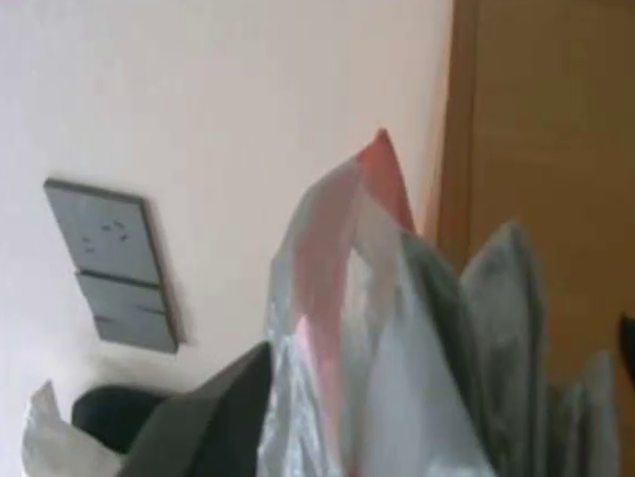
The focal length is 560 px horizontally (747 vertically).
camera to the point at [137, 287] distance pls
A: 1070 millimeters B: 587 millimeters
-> B
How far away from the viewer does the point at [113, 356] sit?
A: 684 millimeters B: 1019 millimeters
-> A
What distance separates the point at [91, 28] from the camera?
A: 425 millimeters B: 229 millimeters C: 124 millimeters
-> A
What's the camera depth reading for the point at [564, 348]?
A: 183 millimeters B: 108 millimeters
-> A
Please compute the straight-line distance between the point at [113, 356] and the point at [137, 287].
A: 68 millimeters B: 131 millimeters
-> B
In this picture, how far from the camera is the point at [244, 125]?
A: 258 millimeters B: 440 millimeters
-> B
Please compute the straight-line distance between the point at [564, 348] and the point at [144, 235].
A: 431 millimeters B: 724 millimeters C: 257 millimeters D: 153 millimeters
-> A
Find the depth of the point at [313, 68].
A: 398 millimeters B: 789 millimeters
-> A
